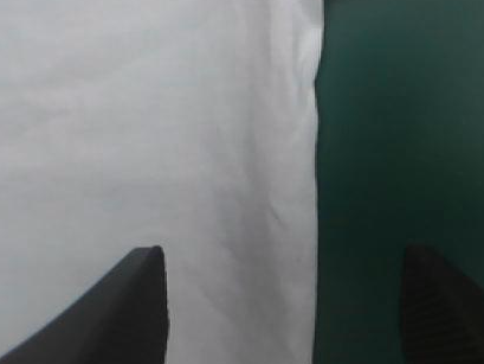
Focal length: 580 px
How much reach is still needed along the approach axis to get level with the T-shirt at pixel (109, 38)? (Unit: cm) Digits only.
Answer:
6.6
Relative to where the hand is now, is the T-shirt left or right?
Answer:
left
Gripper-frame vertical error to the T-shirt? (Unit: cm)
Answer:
up by 3.9
